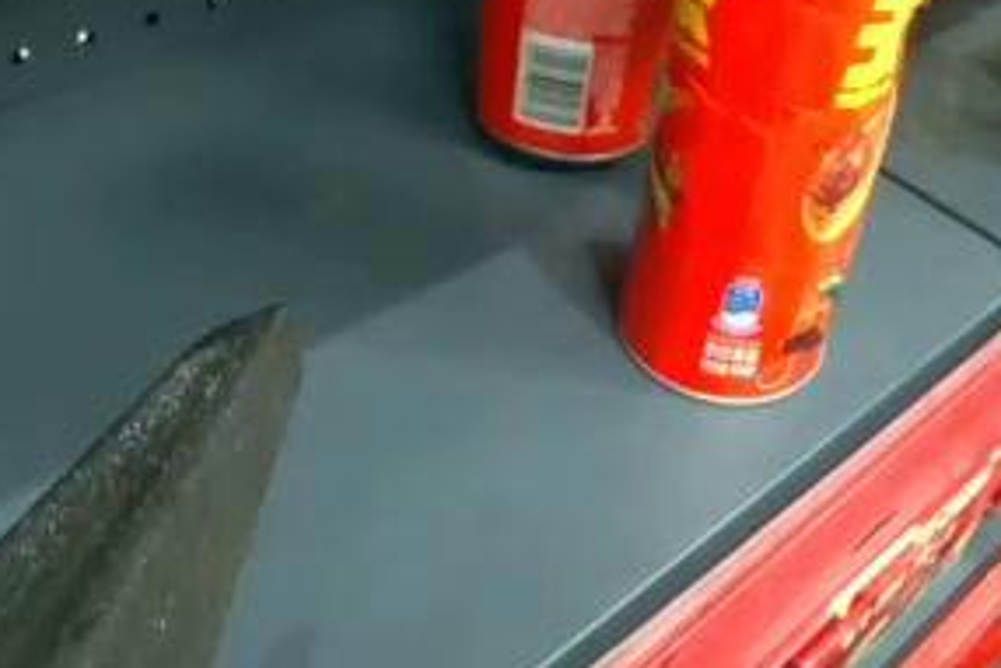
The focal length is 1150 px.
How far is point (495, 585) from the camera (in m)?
0.285
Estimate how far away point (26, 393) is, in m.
0.304
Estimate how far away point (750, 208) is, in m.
0.293
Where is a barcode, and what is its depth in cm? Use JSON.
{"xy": [554, 57], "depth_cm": 37.2}
